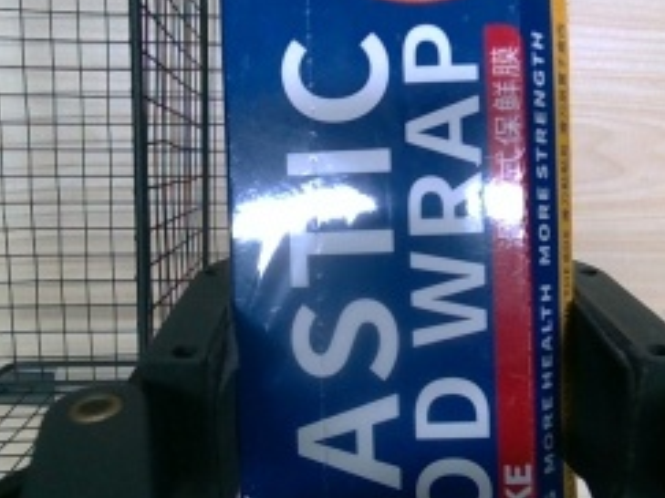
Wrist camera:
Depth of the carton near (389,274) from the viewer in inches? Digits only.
3.3

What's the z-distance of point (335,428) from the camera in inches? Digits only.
3.3

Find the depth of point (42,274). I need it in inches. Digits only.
13.3

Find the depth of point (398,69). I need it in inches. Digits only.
3.2

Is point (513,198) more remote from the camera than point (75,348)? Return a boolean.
false

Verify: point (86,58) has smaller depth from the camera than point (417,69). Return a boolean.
false

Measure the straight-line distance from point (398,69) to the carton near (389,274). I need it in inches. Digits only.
1.1

